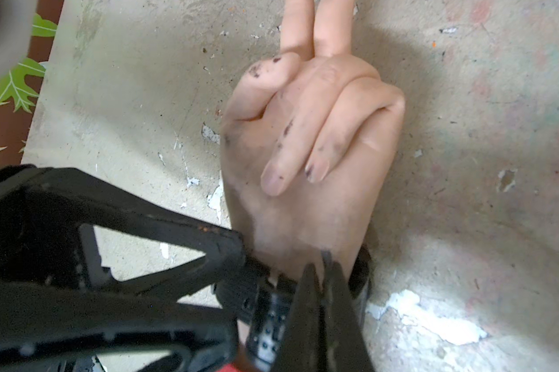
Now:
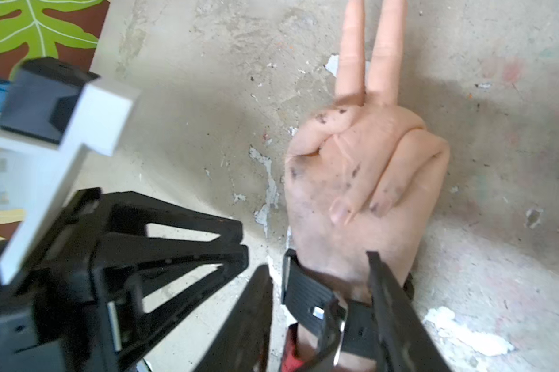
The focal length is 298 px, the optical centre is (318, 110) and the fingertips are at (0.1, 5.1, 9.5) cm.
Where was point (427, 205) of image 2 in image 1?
[379, 169]
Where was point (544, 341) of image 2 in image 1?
[521, 325]
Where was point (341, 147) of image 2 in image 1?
[284, 108]
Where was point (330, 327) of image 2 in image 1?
[258, 320]
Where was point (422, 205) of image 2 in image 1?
[370, 168]
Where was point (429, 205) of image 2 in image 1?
[381, 169]
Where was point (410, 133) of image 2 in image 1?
[355, 82]
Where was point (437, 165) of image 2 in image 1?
[388, 119]
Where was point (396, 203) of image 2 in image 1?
[336, 164]
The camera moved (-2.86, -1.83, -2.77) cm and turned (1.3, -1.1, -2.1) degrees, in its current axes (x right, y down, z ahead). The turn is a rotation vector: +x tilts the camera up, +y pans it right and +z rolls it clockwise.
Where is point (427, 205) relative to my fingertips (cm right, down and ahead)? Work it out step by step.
Match in image 1: (379, 169)
Lens distortion: small
Corrected for the turn = (379, 169) rotated by (-1.3, 1.1, 2.1) degrees = (383, 179)
Parallax in x = 383 - 427 = -44 px
Pixels from centre = 383 - 318 = 65 px
Depth = (focal length * move right - pixels from centre * move ahead) / parallax = (298 * (-2.86) - 65 * (-2.77)) / (-44) = (-852.28 - (-180.05)) / (-44) = -672.23 / (-44) = 15.3 cm
Right of the camera: about 5.6 cm
Down from the camera: about 4.5 cm
From the fingertips = (right, down, depth) - fingertips = (5.6, 4.5, 15.3) - (0.1, 5.1, 9.5) = (5.5, -0.6, 5.8) cm
Is that point where the fingertips would close? no
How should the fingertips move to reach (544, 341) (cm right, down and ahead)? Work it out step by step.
Match in image 1: (521, 325)
Lens distortion: small
Corrected for the turn = (521, 325) rotated by (-1.3, 1.1, 2.1) degrees = (525, 346)
Parallax in x = 525 - 544 = -19 px
Pixels from centre = 525 - 318 = 207 px
Depth = (focal length * move right - pixels from centre * move ahead) / parallax = (298 * (-2.86) - 207 * (-2.77)) / (-19) = (-852.28 - (-573.39)) / (-19) = -278.89 / (-19) = 14.7 cm
Right of the camera: about 11.2 cm
Down from the camera: about 10.7 cm
From the fingertips = (right, down, depth) - fingertips = (11.2, 10.7, 14.7) - (0.1, 5.1, 9.5) = (11.1, 5.6, 5.2) cm
Is that point where the fingertips would close? no
